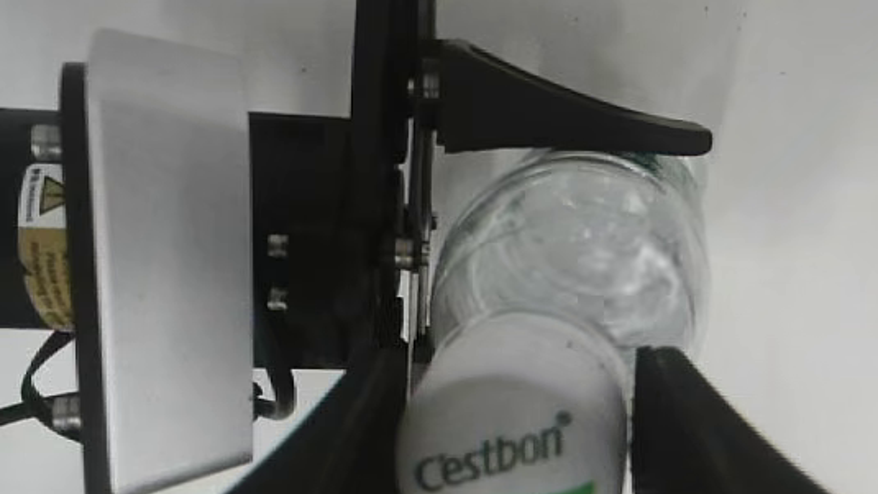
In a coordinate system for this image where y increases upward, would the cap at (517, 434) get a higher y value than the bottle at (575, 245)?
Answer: no
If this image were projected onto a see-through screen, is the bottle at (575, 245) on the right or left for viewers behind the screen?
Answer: left
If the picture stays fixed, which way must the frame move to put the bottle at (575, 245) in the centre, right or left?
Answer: right
